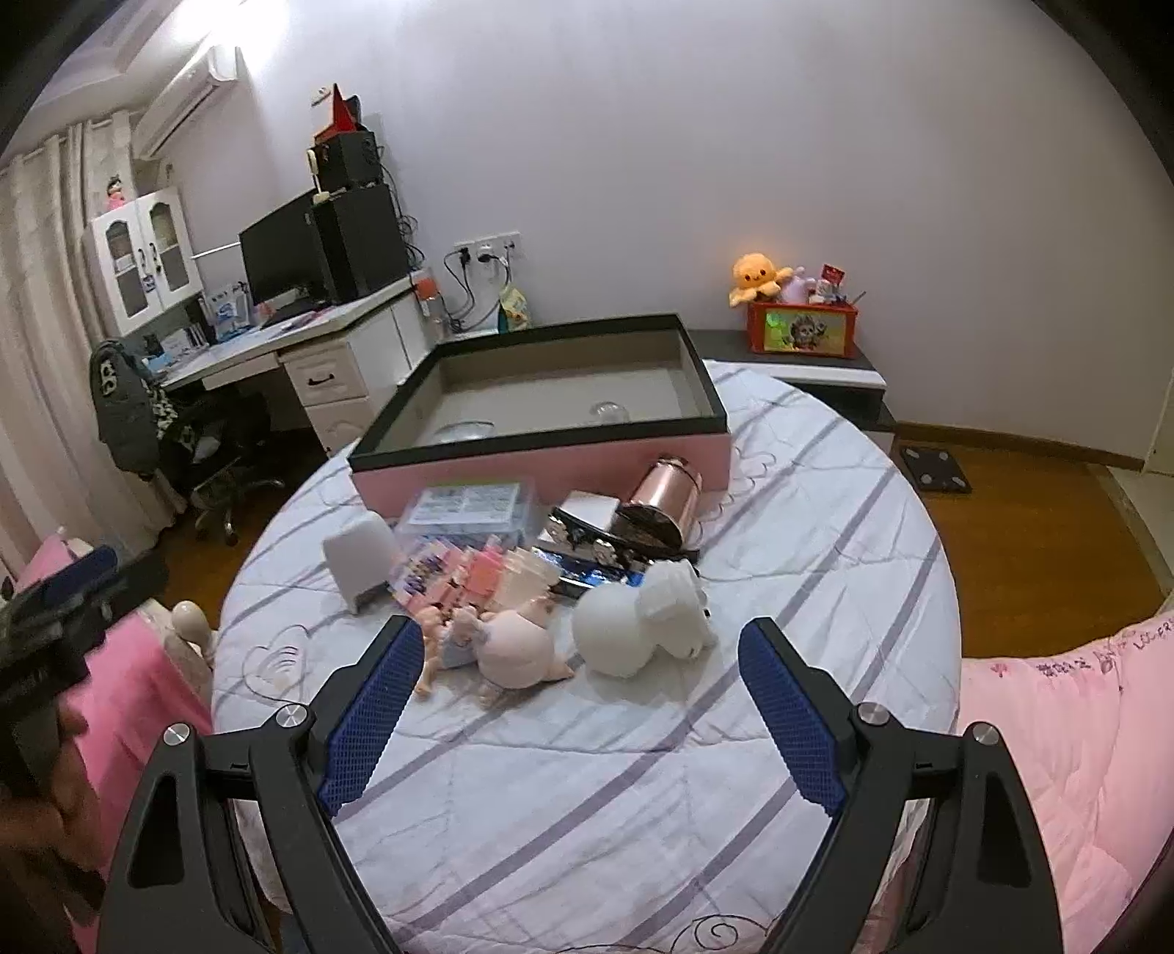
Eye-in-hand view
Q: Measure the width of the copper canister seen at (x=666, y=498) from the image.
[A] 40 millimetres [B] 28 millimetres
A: A
